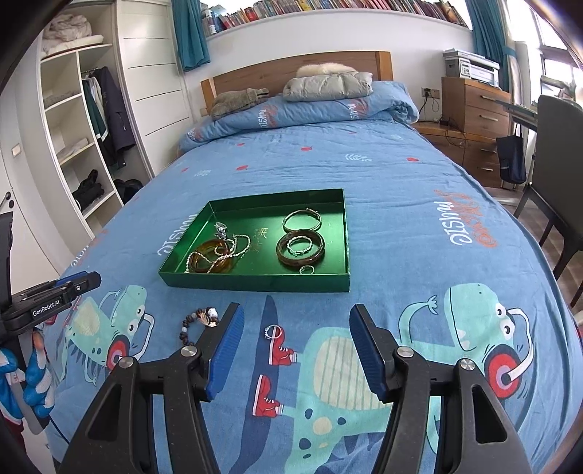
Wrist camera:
Q1. Give me the depth of point (168, 222).
A1. 20.3 inches.

Q2. How far away does point (365, 101) sit from the point where this was shot?
A2. 41.6 inches.

Q3. Which sits further from the lens, the green tray near (254, 282) or the bedspread near (400, 226)?
A3. The bedspread.

Q4. What is the depth value of point (265, 346)?
A4. 9.5 inches.

Q5. Out of point (245, 77) and point (317, 401), which is closer in?
A5. Point (317, 401).

Q6. What's the depth to point (348, 408)?
A6. 6.9 inches.

